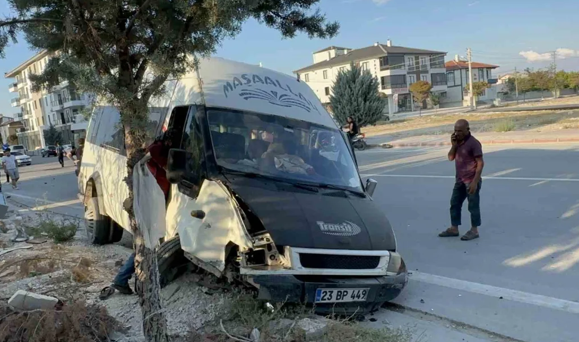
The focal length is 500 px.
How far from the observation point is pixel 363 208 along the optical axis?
492 centimetres

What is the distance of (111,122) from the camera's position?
650cm

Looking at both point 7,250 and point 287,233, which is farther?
point 7,250

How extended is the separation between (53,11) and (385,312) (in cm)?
371

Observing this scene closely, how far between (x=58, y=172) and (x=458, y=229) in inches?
966

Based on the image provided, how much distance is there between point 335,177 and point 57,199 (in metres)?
11.6

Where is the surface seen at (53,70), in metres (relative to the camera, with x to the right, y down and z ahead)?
(-1.65, -0.70, 3.51)

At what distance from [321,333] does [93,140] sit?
18.7 ft

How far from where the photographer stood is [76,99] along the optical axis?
3.20m

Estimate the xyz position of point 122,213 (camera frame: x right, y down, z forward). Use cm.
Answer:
(-211, 54, 635)

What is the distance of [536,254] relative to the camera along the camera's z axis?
598 cm

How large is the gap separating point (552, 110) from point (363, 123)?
50.8 ft

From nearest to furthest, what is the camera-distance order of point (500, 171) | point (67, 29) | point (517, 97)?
point (67, 29), point (500, 171), point (517, 97)

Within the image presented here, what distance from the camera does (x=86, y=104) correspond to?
300cm

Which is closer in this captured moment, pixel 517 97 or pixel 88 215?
pixel 88 215

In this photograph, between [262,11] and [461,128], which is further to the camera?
[461,128]

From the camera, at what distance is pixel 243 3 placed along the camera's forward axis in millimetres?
2998

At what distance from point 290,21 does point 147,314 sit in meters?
2.68

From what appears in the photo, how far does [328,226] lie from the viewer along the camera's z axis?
432 cm

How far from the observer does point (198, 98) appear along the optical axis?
5291 millimetres

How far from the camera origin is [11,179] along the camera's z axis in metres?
17.8

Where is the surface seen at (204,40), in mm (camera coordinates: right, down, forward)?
(-567, -877, 3359)

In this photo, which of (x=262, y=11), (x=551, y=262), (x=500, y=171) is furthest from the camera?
(x=500, y=171)
